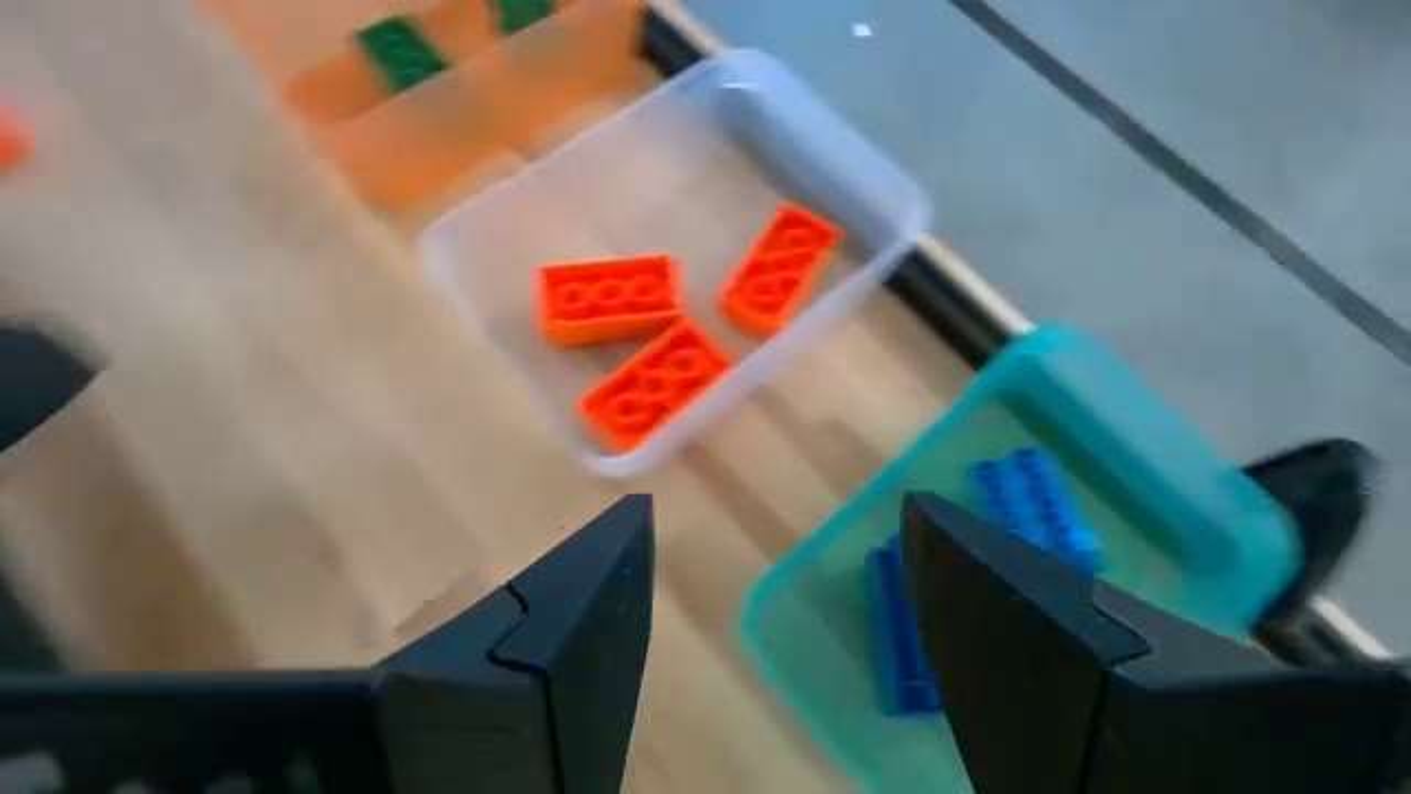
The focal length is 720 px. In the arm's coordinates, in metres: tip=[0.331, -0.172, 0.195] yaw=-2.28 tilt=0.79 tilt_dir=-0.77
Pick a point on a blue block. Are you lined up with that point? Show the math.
Blue block: pixel (905, 673)
Where the gripper would land if lowered straight down: (712, 647)
Offset right in the image ≈ 0.073 m
Offset up in the image ≈ -0.011 m
Image right, in the arm's axes = (cos(yaw), sin(yaw)) = (cos(-2.28), sin(-2.28)) = (-0.651, -0.759)
Image up, in the arm's axes = (-sin(yaw), cos(yaw)) = (0.759, -0.651)
Move = offset right × image right + offset up × image up = 0.073 × (-0.651, -0.759) + (-0.011) × (0.759, -0.651) = (-0.056, -0.048) m
Target = tip + move = (0.331, -0.172) + (-0.056, -0.048) = (0.275, -0.220) m
Length of the move = √((-0.056)² + (-0.048)²) = 0.074 m
Lined up (within 0.02 m)? 0.074 ≥ 0.02, so no
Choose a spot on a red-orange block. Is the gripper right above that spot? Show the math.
Red-orange block: pixel (677, 365)
Where the gripper would land if lowered straight down: (712, 647)
Offset right in the image ≈ -0.018 m
Offset up in the image ≈ 0.116 m
Image right, in the arm's axes = (cos(yaw), sin(yaw)) = (cos(-2.28), sin(-2.28)) = (-0.651, -0.759)
Image up, in the arm's axes = (-sin(yaw), cos(yaw)) = (0.759, -0.651)
Move = offset right × image right + offset up × image up = -0.018 × (-0.651, -0.759) + 0.116 × (0.759, -0.651) = (0.100, -0.062) m
Target = tip + move = (0.331, -0.172) + (0.100, -0.062) = (0.431, -0.234) m
Length of the move = √(0.100² + (-0.062)²) = 0.118 m
Lined up (within 0.02 m)? 0.118 ≥ 0.02, so no
